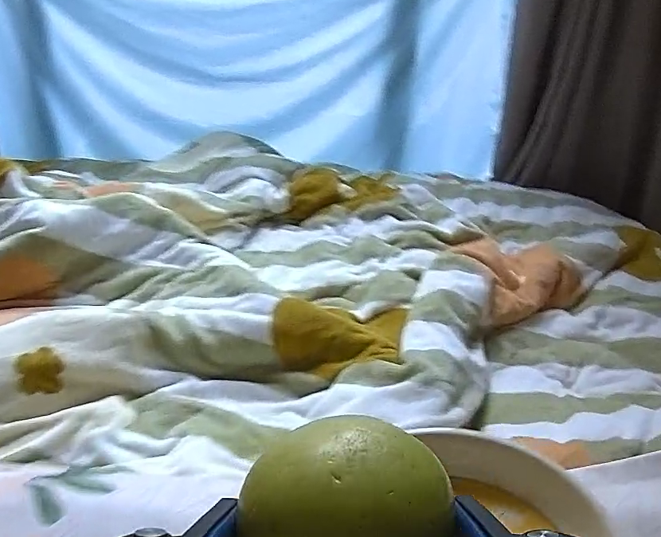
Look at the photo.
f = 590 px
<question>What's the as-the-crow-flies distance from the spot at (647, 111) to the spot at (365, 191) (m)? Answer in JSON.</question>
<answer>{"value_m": 0.74}</answer>
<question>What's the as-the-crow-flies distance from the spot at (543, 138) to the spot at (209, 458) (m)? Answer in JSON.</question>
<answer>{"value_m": 1.09}</answer>
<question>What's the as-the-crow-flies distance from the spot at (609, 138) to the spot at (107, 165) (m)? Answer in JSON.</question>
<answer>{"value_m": 1.17}</answer>
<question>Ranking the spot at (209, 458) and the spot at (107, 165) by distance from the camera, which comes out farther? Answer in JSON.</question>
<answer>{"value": "spot at (107, 165)"}</answer>
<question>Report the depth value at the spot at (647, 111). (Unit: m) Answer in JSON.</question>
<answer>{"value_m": 1.26}</answer>
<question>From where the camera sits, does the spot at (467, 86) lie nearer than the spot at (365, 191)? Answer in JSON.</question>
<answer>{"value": false}</answer>
